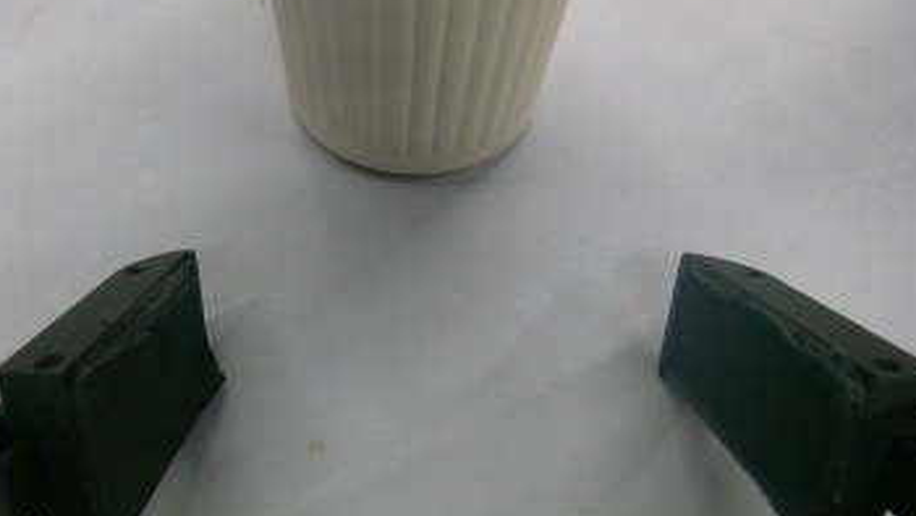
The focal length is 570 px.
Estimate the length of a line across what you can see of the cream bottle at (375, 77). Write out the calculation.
Physical size: about 5.1 cm
Endpoints: (286, 77), (543, 77)
Apparent size = 543 - 286 = 257 px
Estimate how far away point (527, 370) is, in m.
0.10
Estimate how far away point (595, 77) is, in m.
0.13
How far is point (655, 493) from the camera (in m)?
0.09
